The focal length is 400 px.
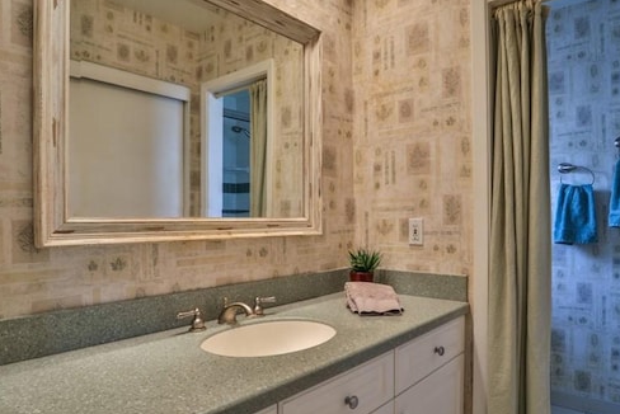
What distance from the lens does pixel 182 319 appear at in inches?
48.3

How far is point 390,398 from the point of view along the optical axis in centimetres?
114

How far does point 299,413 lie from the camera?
855mm

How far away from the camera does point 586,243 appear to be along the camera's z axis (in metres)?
2.30

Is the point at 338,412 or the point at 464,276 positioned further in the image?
the point at 464,276

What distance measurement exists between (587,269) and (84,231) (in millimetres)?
2656

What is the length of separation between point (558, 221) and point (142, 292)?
237 centimetres

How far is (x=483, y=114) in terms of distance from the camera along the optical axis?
1562 millimetres

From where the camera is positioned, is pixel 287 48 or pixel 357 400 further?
pixel 287 48

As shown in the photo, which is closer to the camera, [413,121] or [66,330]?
[66,330]

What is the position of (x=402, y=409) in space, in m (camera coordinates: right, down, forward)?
(0.29, 0.63, 1.19)

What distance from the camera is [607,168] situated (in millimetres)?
2323

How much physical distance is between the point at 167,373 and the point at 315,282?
90 centimetres

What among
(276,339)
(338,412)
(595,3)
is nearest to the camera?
(338,412)

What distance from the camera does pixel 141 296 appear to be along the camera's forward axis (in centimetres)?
117

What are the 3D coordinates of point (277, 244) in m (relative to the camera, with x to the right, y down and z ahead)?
(-0.12, 0.15, 1.58)

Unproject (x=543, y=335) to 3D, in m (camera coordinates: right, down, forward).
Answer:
(0.91, 0.50, 1.46)

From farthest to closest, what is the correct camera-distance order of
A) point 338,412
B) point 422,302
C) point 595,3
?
point 595,3 > point 422,302 > point 338,412

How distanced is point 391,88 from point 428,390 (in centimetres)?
130

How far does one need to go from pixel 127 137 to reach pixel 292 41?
85 cm

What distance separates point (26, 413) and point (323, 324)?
0.80 metres

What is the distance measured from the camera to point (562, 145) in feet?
8.16

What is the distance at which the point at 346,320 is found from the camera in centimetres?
131
